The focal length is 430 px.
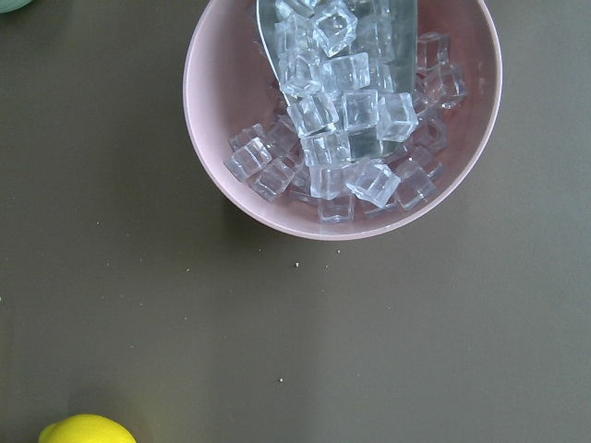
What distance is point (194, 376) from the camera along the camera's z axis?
37.5cm

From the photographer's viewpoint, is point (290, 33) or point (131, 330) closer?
point (290, 33)

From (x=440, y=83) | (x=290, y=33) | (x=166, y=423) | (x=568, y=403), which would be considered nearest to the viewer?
(x=290, y=33)

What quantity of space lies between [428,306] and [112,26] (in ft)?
1.239

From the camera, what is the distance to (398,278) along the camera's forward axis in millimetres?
350

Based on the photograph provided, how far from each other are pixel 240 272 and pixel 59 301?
0.177 meters

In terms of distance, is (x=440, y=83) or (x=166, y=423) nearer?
(x=440, y=83)

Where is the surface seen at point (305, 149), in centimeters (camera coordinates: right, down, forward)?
(0.6, -4.7, 27.9)

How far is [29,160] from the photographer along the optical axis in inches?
15.97

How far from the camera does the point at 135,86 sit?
391 mm

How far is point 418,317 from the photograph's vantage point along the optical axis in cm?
34.6

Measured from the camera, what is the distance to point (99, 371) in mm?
389

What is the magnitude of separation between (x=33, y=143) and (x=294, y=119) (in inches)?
10.96

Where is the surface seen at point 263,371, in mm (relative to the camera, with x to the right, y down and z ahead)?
(-28, 130, 366)

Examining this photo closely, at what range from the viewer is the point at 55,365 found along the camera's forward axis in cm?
39.6

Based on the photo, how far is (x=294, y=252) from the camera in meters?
0.364

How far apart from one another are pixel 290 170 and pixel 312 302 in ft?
0.386

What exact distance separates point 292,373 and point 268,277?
83 mm

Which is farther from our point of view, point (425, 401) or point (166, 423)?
point (166, 423)

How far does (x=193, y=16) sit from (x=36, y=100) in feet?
0.562

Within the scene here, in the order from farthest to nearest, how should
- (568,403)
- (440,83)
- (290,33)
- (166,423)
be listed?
(166,423) > (568,403) > (440,83) > (290,33)

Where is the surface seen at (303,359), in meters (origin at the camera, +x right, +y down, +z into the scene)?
(0.006, 0.118, 0.360)

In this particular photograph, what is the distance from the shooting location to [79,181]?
1.302ft
